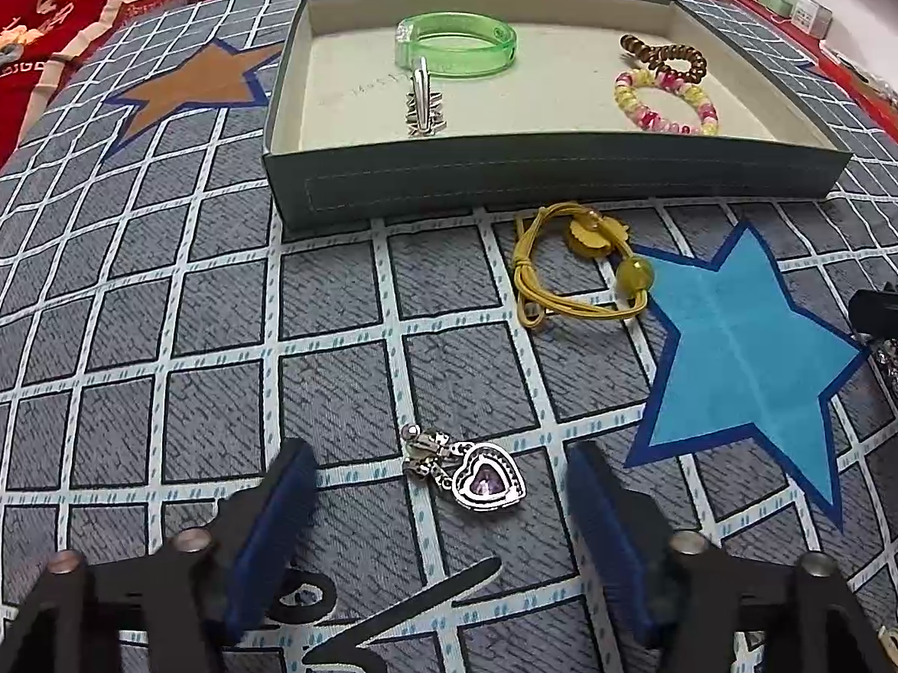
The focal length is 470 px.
Prompt: Would light from a torch held at the blue star seen at x=743, y=354 have to travel right or left across the picture to reach the silver hair clip seen at x=423, y=98?
Response: Left

Prompt: If the silver heart earring seen at x=471, y=470 is ranked as less distant from the camera than the silver hair clip seen at x=423, y=98, is that ranking correct or wrong?
Response: Correct

Prompt: Which direction, left or right, would a camera pan that heads away from the blue star seen at x=743, y=354?
Response: Left

Prompt: Is it true that the silver heart earring seen at x=471, y=470 is closer to the camera than the silver hair clip seen at x=423, y=98?
Response: Yes

